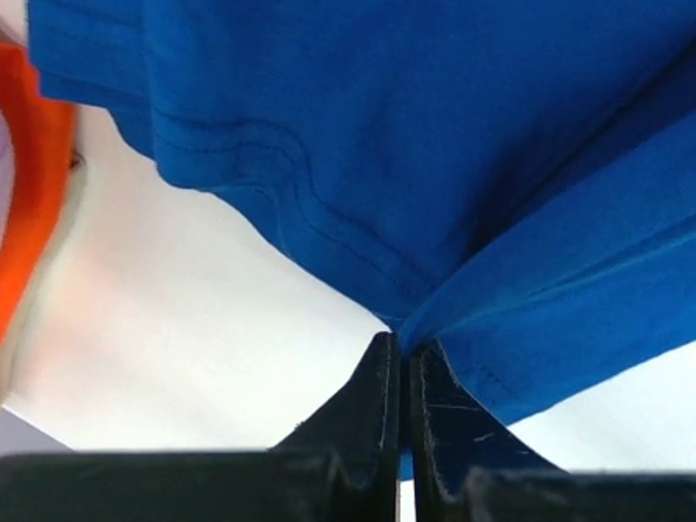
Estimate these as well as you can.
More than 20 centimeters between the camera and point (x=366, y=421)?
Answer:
No.
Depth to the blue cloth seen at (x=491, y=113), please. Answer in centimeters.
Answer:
Roughly 12.7 centimeters.
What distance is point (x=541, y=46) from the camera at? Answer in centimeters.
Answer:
Roughly 11.5 centimeters.
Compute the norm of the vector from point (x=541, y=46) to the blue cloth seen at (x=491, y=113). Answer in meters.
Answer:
Roughly 0.017 meters.
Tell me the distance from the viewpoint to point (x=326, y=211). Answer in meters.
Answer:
Roughly 0.154 meters.
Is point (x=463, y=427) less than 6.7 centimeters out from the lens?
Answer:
No.
